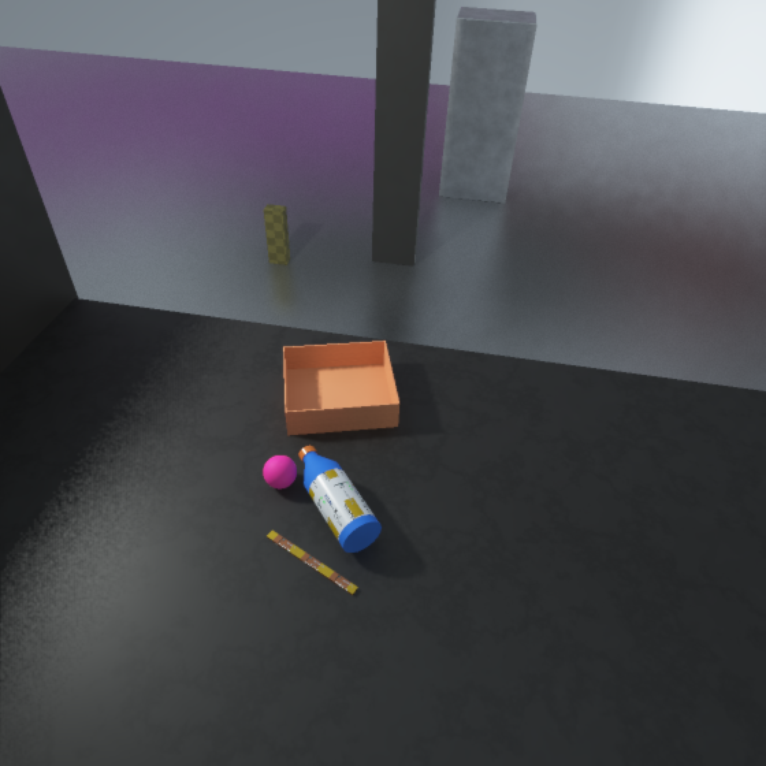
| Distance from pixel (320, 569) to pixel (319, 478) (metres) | 0.14 |
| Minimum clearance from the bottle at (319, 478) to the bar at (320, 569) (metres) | 0.03 |
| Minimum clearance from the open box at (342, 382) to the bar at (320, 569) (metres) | 0.21 |
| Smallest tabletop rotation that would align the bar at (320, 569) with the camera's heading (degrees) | 57 |
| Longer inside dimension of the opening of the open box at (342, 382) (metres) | 0.21 |
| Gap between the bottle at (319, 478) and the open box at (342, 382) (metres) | 0.07 |
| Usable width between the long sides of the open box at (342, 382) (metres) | 0.18 |
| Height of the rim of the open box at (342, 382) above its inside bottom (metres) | 0.06 |
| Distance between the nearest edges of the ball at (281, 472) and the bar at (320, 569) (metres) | 0.08 |
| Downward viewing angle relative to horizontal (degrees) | 42 |
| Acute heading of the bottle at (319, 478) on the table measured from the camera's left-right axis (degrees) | 59 |
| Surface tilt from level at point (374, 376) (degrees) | 0 |
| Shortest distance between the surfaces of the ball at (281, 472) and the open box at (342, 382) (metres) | 0.08 |
